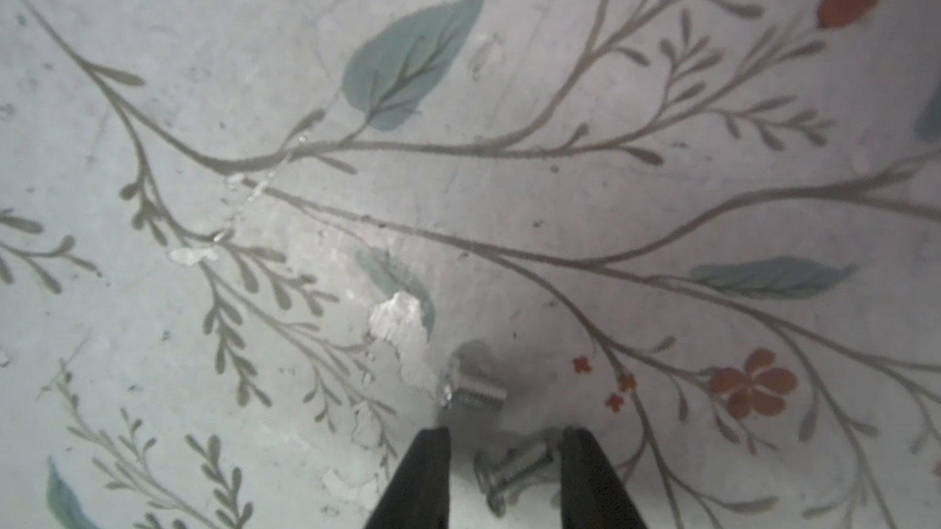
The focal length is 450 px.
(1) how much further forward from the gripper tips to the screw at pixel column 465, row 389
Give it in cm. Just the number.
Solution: 0.5
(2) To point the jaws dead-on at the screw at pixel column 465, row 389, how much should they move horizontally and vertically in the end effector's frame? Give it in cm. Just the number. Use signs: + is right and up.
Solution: (-0.8, 1.3)
